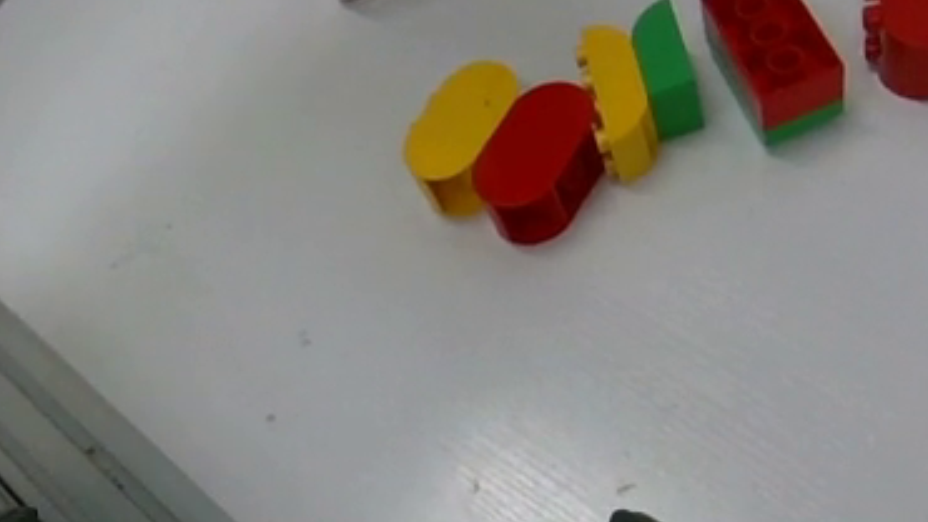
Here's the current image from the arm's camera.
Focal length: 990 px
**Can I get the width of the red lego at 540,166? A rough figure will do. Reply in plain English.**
The red lego at 540,166: about 0.05 metres.

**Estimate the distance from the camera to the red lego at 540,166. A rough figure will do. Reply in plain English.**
Depth: 0.40 metres.

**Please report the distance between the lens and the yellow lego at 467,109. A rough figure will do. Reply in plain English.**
Looks like 0.43 metres.

